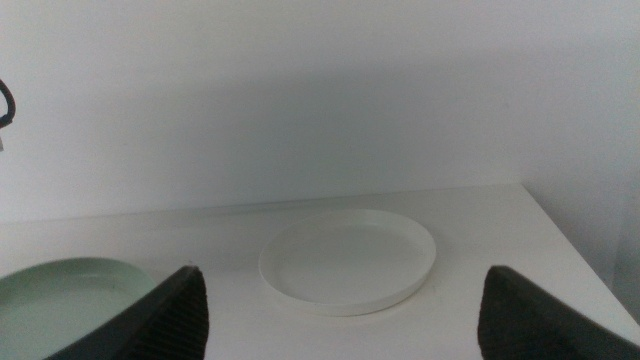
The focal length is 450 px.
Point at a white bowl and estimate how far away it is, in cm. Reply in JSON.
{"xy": [348, 259], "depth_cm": 48.6}
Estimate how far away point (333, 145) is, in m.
0.624
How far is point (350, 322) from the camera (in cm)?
39.5
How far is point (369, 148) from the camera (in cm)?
62.2
